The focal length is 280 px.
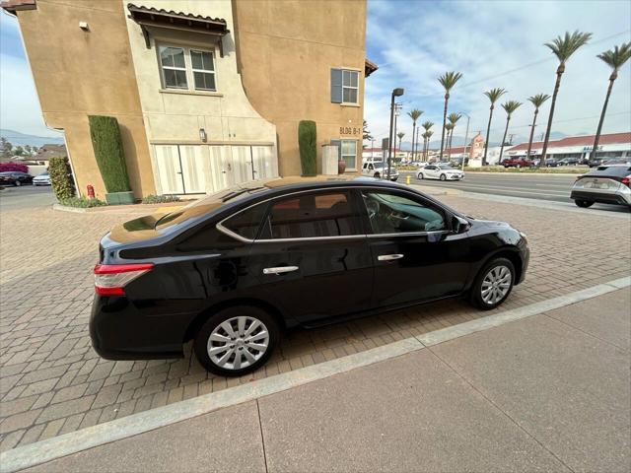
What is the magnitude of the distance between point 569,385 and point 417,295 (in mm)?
1345

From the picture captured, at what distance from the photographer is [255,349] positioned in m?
2.44

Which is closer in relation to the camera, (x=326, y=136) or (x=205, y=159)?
(x=205, y=159)

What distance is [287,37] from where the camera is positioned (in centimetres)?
1193

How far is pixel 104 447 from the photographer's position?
1.86 metres

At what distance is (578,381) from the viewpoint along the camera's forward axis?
235cm

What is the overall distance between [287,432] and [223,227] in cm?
157

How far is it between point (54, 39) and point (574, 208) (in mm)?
18974

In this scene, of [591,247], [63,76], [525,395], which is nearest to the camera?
[525,395]

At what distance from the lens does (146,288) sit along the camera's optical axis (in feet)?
6.73

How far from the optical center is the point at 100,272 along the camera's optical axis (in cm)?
204

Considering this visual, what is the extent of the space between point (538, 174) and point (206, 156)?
32867 mm

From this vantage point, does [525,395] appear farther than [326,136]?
No

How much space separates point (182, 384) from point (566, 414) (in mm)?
2982

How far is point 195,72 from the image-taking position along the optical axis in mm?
10836

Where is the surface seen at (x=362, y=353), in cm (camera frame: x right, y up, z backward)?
(45, -113, -273)

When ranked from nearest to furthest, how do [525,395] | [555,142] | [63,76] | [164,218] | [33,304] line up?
[525,395]
[164,218]
[33,304]
[63,76]
[555,142]

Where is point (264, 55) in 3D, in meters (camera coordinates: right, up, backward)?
(-2.13, 7.59, -11.83)

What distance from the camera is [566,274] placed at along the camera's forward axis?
4430 mm

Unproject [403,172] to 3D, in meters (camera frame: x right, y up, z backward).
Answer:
(11.97, 8.62, -38.25)

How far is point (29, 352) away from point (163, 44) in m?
11.4

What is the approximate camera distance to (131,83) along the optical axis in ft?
34.4
